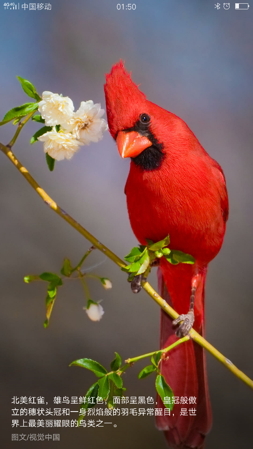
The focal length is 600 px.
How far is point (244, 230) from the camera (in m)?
0.44
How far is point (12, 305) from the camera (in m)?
0.45
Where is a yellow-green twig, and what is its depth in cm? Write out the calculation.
Position in the image: (158, 351)
Edges: (125, 363), (190, 337)
Apparent span = sqrt((190 - 125)^2 + (363 - 337)^2) = 70 px
Physical span: about 3.7 cm
Distance = focal length * physical span / apparent span = 600 * 3.7 / 70 = 31.7 cm
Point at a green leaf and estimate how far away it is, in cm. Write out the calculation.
Position in the image: (91, 366)
Edges: (75, 360), (107, 372)
Apparent span = sqrt((107 - 75)^2 + (372 - 360)^2) = 34 px
Physical span: about 1.8 cm
Distance = focal length * physical span / apparent span = 600 * 1.8 / 34 = 31.8 cm
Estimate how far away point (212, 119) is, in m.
0.43
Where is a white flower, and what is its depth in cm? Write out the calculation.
Position in the image: (59, 144)
Edges: (38, 137), (78, 149)
Apparent span = sqrt((78 - 38)^2 + (149 - 137)^2) = 42 px
Physical span: about 2.4 cm
Distance = focal length * physical span / apparent span = 600 * 2.4 / 42 = 34.3 cm
